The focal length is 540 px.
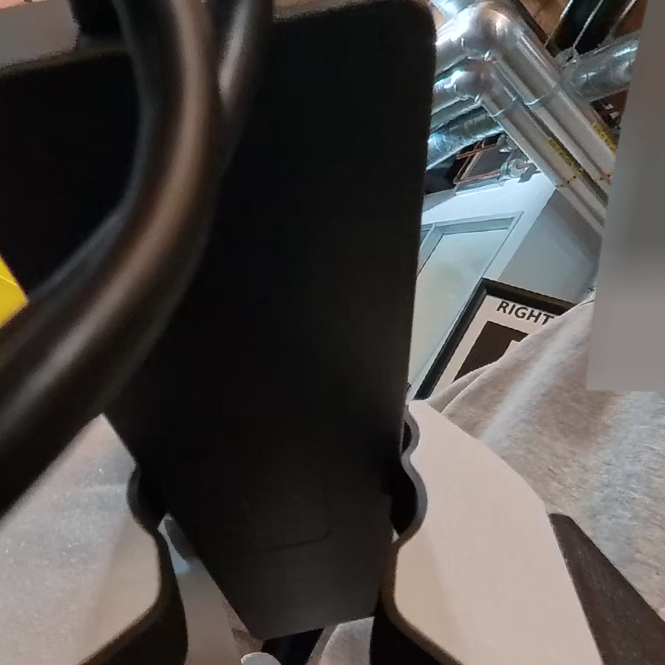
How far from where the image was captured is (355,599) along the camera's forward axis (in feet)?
0.43

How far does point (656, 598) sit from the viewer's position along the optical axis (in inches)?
8.43

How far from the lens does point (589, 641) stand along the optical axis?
0.07 metres

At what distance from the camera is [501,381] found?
36.0 centimetres

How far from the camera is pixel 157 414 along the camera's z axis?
0.266 ft

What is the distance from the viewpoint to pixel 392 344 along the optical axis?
7.9cm

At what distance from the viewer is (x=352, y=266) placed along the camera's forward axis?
0.07 meters
